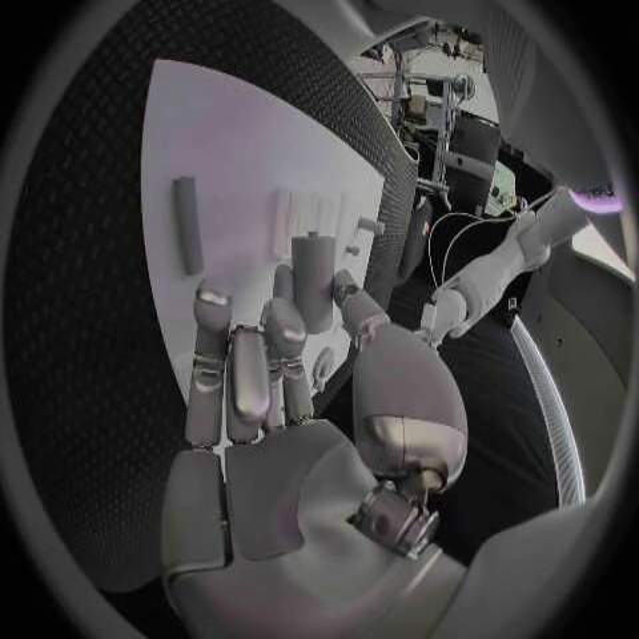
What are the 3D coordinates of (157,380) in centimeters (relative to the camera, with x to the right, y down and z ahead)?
(-13.2, 4.1, 11.2)

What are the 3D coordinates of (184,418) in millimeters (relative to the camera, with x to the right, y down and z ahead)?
(-133, 81, 141)

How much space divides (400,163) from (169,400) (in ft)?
1.874

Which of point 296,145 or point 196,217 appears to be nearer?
point 196,217

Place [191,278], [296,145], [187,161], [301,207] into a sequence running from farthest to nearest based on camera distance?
[301,207] > [296,145] > [191,278] > [187,161]

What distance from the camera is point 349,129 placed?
7.42 inches

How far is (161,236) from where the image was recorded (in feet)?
0.279

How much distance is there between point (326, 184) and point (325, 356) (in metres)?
0.236

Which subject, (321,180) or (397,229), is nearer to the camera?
(321,180)

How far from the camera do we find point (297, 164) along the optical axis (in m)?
0.150

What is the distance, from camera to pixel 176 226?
91 mm

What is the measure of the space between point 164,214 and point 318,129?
0.164 meters

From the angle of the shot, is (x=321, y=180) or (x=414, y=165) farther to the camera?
(x=414, y=165)

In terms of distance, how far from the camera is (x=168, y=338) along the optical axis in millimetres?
109

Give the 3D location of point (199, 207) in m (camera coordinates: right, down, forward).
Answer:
(-0.081, -0.062, 0.099)

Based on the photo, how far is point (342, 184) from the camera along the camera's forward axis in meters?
0.216

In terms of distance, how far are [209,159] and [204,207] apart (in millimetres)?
28

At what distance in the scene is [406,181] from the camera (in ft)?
1.463

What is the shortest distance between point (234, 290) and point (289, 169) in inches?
4.12

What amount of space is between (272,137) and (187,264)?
0.355 ft

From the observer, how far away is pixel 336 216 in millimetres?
227

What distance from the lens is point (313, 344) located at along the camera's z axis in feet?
0.980

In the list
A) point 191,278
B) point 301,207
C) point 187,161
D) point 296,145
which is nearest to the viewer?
point 187,161
